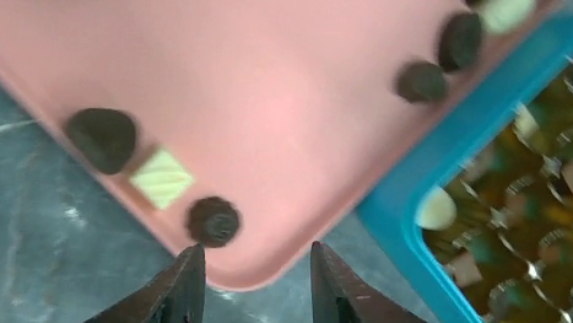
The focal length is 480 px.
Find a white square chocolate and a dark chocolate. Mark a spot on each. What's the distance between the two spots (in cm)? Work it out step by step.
White square chocolate: at (161, 179), depth ≈ 24.2 cm
Dark chocolate: at (103, 134), depth ≈ 22.4 cm
Gap across the image ≈ 3.1 cm
Depth gap = 24.2 - 22.4 = 1.8 cm
Total distance = sqrt(gap across the image^2 + depth gap^2) = sqrt(3.1^2 + 1.8^2) = 3.6 cm
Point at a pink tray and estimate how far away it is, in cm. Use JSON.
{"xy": [250, 26], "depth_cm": 25.5}
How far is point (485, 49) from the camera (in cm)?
28.6
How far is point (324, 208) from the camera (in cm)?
28.2
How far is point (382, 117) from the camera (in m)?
0.283
